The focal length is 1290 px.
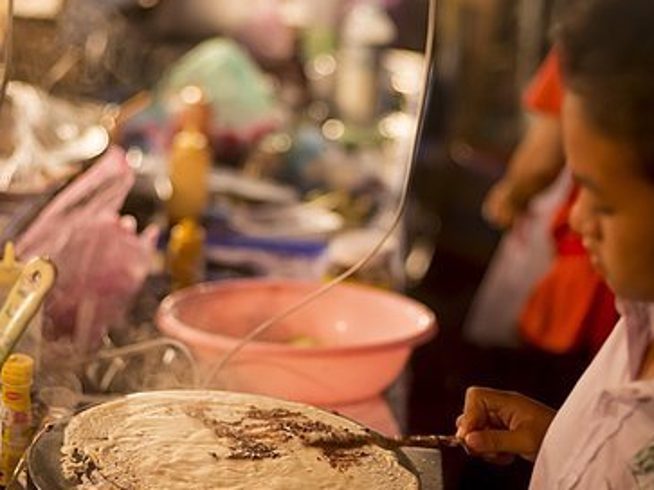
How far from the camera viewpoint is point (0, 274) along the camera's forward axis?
2255 millimetres

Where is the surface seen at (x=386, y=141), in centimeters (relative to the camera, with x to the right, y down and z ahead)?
(22, -39, 488)

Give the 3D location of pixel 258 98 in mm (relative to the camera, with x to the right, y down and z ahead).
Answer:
(-238, -509, 4470)

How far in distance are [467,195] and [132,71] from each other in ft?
11.5

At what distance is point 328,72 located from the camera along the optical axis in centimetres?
597

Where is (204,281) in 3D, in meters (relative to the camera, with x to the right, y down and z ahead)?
(-0.31, 0.09, 3.26)

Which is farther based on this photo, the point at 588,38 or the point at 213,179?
the point at 213,179

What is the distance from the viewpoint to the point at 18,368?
2015 mm

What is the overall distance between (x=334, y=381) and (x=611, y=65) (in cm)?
104

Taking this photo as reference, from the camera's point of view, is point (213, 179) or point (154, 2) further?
point (154, 2)

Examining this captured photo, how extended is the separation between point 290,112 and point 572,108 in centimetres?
368

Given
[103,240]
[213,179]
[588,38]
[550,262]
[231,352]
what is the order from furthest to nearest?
[550,262] > [213,179] > [103,240] > [231,352] > [588,38]

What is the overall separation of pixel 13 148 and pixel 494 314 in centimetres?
277

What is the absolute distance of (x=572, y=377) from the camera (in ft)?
14.0

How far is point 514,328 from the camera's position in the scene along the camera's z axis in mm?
5449

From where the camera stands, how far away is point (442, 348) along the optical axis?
593 cm

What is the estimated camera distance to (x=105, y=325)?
264cm

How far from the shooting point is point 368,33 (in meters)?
5.89

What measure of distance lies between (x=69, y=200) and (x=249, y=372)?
23.3 inches

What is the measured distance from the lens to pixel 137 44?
5.02 meters

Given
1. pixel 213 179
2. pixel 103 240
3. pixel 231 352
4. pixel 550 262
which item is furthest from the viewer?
pixel 550 262

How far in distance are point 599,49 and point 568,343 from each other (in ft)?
9.14

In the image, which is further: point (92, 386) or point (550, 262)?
point (550, 262)
